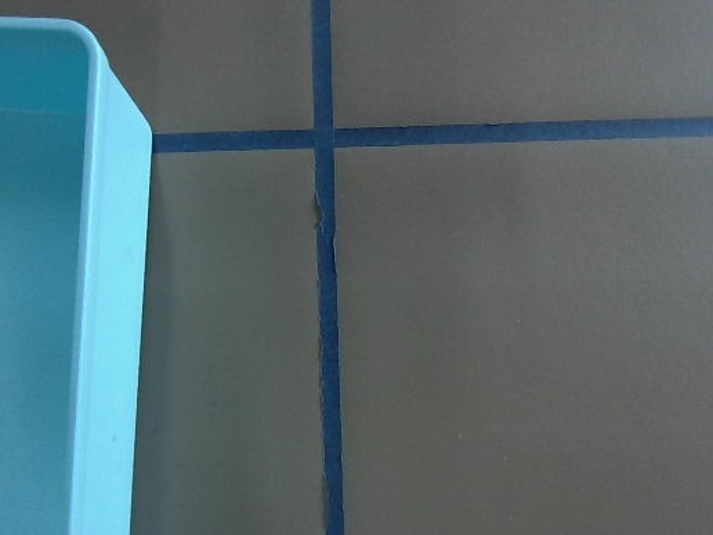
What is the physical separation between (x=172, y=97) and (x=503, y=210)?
191 mm

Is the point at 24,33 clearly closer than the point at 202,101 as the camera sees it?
Yes

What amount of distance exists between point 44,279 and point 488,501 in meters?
0.268

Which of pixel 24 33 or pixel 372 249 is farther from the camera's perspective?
pixel 372 249

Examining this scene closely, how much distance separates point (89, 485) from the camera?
254 mm

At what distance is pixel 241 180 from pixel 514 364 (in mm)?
180

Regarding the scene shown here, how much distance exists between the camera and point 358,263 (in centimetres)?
34.8

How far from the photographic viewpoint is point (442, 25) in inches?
13.87

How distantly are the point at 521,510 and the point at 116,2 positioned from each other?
0.354 metres

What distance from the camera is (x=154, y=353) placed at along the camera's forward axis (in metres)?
0.342

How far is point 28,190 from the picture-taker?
338mm

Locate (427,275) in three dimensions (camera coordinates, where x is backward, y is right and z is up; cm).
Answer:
(-34.9, 3.9, -0.5)

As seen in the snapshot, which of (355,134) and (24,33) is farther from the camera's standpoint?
(355,134)

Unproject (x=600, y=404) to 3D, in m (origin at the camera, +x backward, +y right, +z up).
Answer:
(-0.351, 0.133, -0.075)

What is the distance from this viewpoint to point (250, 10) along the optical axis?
34.9 cm

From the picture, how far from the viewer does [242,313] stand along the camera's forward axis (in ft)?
1.131

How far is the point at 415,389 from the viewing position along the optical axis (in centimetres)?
34.7

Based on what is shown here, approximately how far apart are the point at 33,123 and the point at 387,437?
25.5cm

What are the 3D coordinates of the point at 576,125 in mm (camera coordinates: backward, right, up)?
(-354, 120, 78)

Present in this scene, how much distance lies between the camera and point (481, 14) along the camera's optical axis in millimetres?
353

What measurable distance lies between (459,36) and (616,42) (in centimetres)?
8.7
